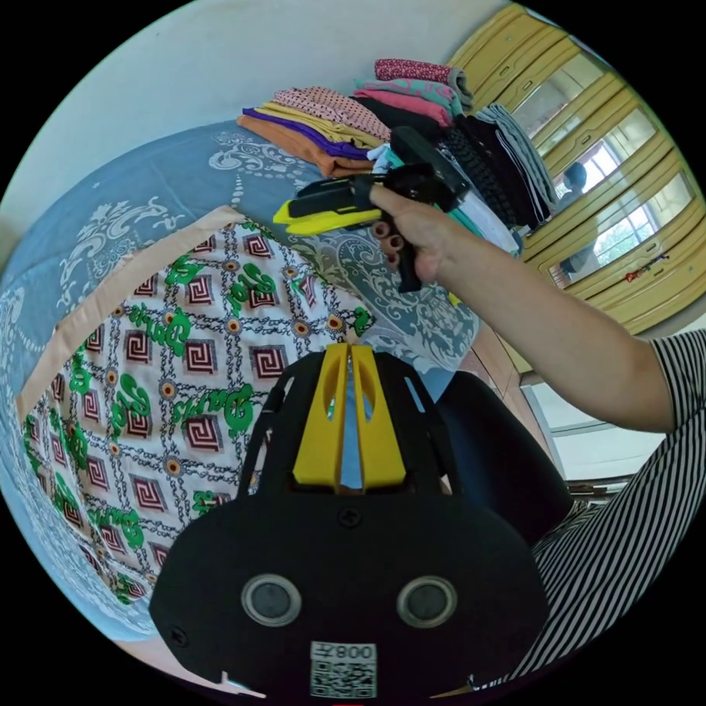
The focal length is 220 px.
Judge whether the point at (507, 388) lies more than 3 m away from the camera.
no

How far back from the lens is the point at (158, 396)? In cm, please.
24.6 cm

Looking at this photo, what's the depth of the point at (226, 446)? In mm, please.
266 mm

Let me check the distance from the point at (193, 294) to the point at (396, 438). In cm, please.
39.7 cm

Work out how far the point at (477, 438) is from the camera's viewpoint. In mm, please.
447 mm

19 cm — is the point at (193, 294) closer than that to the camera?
no

